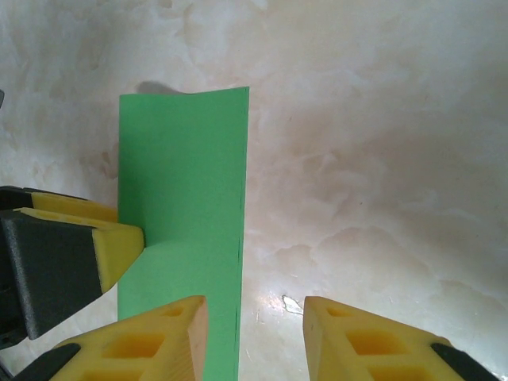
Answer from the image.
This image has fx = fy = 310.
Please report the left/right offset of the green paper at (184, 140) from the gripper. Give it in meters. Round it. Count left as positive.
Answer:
+0.04
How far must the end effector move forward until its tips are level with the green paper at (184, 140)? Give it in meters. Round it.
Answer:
0.11
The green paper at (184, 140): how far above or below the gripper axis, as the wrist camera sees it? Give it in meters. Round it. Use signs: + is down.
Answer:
-0.02
